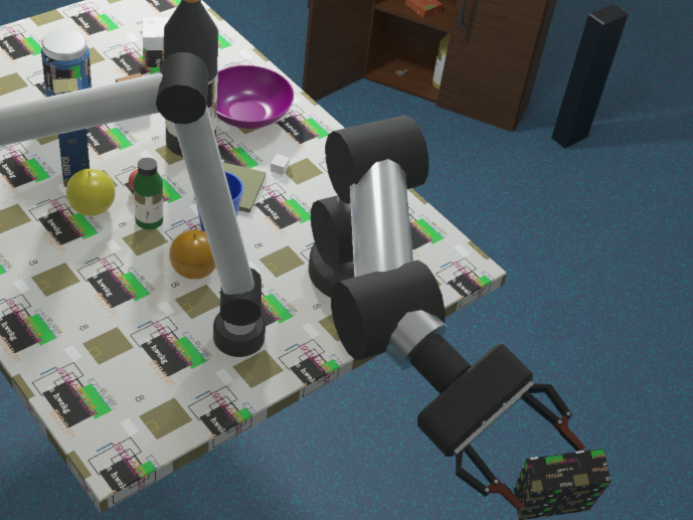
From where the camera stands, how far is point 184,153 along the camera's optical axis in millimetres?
1383

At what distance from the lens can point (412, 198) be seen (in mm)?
1921

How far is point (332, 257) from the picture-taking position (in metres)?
1.68

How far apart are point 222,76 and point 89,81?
0.808 feet

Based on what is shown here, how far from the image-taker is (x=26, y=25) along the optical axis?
7.058 ft

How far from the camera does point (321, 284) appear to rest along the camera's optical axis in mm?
1732

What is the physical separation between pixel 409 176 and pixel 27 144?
0.73 metres

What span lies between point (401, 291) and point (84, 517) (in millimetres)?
1300

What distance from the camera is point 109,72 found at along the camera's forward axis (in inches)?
81.75

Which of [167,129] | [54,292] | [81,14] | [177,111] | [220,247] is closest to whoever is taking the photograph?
[177,111]

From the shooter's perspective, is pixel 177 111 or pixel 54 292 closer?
pixel 177 111

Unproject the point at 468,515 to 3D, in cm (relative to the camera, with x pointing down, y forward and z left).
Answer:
(57.5, 250.7, -27.4)

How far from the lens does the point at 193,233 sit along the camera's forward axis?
1.71 metres

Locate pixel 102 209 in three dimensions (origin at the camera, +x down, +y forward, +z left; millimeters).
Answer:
(-80, 1787, 390)

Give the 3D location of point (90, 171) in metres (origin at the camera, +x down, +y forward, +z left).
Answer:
(-0.141, 1.785, 0.409)

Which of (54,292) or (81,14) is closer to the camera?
(54,292)

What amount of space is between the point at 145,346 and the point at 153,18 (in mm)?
737

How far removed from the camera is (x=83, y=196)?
1.76 meters

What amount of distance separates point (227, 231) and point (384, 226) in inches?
8.17

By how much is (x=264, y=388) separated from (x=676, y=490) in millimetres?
1388

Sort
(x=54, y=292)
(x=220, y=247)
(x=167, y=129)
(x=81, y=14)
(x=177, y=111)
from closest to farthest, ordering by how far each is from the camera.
(x=177, y=111) → (x=220, y=247) → (x=54, y=292) → (x=167, y=129) → (x=81, y=14)

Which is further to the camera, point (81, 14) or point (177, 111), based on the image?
point (81, 14)

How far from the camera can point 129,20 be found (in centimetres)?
219.7
